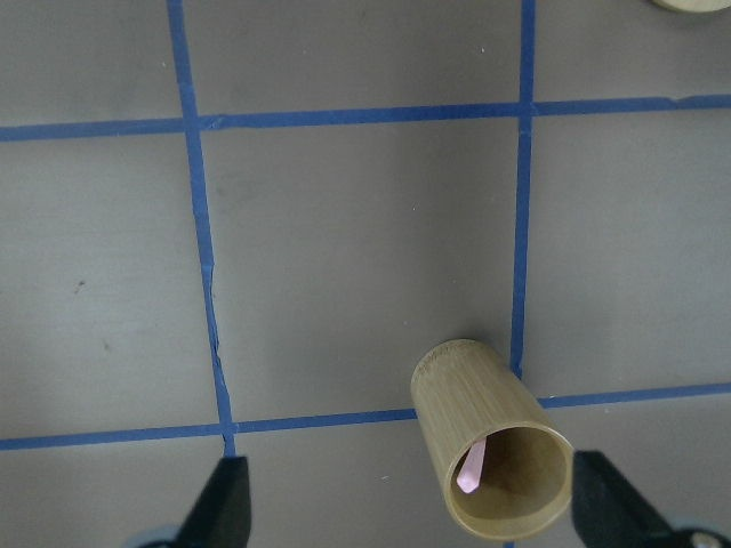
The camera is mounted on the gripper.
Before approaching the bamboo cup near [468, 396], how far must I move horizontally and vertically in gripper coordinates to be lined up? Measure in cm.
right by 5.3 cm, down by 3.8 cm
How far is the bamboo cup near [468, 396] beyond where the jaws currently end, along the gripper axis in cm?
roughly 18.0 cm
